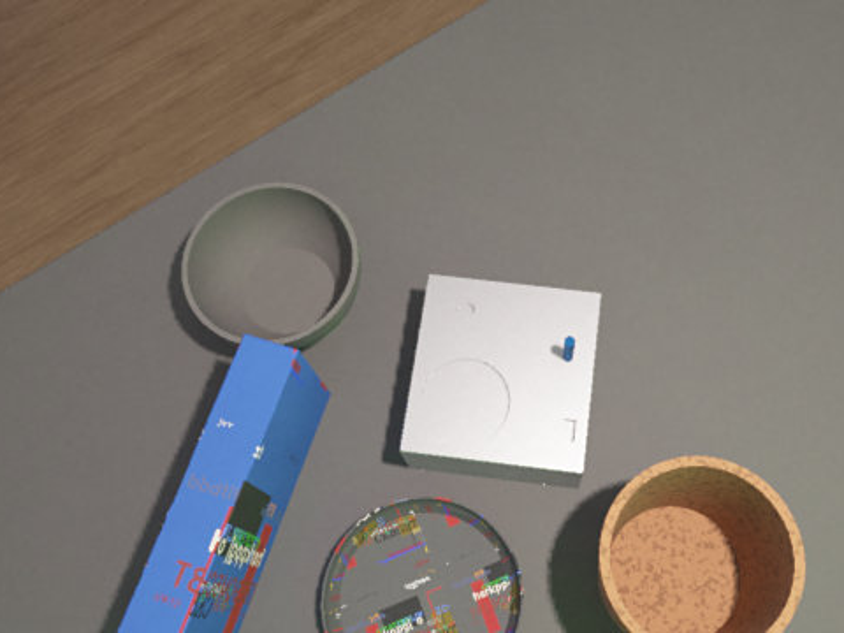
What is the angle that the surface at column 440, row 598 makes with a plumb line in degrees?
90
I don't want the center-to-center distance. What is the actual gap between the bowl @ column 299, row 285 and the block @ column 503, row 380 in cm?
4.1
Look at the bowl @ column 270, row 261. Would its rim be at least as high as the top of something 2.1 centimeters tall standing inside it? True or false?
true
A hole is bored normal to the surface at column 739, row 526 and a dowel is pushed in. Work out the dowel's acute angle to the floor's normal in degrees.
87
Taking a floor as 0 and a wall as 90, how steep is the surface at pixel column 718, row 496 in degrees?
87
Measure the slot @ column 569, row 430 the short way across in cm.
0.7
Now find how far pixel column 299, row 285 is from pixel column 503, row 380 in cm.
15.3
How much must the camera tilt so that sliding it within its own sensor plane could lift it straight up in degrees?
70
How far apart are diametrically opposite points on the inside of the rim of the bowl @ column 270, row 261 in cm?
9.5
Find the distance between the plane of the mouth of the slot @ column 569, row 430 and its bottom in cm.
0.6
